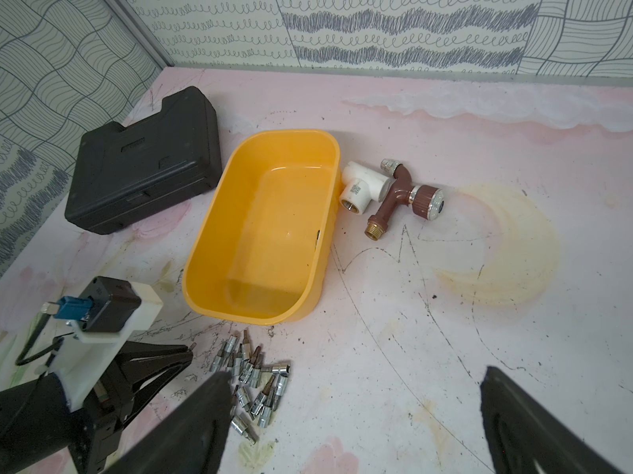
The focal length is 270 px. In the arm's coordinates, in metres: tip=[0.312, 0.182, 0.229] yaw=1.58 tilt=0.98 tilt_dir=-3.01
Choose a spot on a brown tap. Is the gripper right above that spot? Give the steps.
Brown tap: pixel (423, 196)
Where the gripper would land: (389, 387)
Gap right in the picture ≈ 0.055 m
Gap up in the picture ≈ 0.191 m
Picture right, in the arm's axes = (cos(yaw), sin(yaw)) = (cos(1.58), sin(1.58)) = (-0.009, 1.000)
Picture up, in the arm's axes = (-sin(yaw), cos(yaw)) = (-1.000, -0.009)
Move = gap right × picture right + gap up × picture up = 0.055 × (-0.009, 1.000) + 0.191 × (-1.000, -0.009) = (-0.191, 0.053) m
Goal = tip + move = (0.312, 0.182) + (-0.191, 0.053) = (0.121, 0.235) m
Length of the move = √((-0.191)² + 0.053²) = 0.198 m
Lined up (within 0.02 m)? 0.198 ≥ 0.02, so no
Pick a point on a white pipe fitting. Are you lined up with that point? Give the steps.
White pipe fitting: pixel (368, 185)
Where the gripper would land: (389, 387)
Gap right in the picture ≈ -0.013 m
Gap up in the picture ≈ 0.219 m
Picture right, in the arm's axes = (cos(yaw), sin(yaw)) = (cos(1.58), sin(1.58)) = (-0.009, 1.000)
Picture up, in the arm's axes = (-sin(yaw), cos(yaw)) = (-1.000, -0.009)
Move = gap right × picture right + gap up × picture up = -0.013 × (-0.009, 1.000) + 0.219 × (-1.000, -0.009) = (-0.219, -0.015) m
Goal = tip + move = (0.312, 0.182) + (-0.219, -0.015) = (0.093, 0.167) m
Length of the move = √((-0.219)² + (-0.015)²) = 0.220 m
Lined up (within 0.02 m)? 0.220 ≥ 0.02, so no
